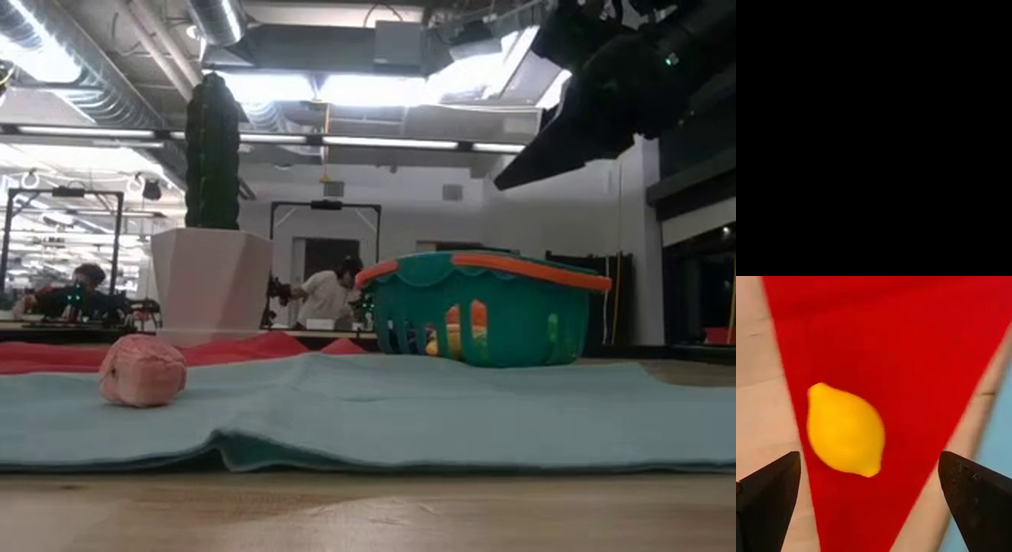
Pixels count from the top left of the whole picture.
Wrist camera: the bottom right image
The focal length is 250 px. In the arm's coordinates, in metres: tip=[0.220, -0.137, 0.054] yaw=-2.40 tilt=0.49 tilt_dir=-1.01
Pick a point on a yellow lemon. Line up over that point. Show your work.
Yellow lemon: pixel (846, 438)
Where the gripper would land: (856, 457)
Offset right in the picture ≈ -0.005 m
Offset up in the picture ≈ 0.010 m
Picture right, in the arm's axes = (cos(yaw), sin(yaw)) = (cos(-2.40), sin(-2.40)) = (-0.737, -0.675)
Picture up, in the arm's axes = (-sin(yaw), cos(yaw)) = (0.675, -0.737)
Move = offset right × picture right + offset up × picture up = -0.005 × (-0.737, -0.675) + 0.010 × (0.675, -0.737) = (0.010, -0.004) m
Target = tip + move = (0.220, -0.137) + (0.010, -0.004) = (0.230, -0.141) m
Length of the move = √(0.010² + (-0.004)²) = 0.011 m
Lined up already (within 0.02 m)? 0.011 < 0.02, so yes
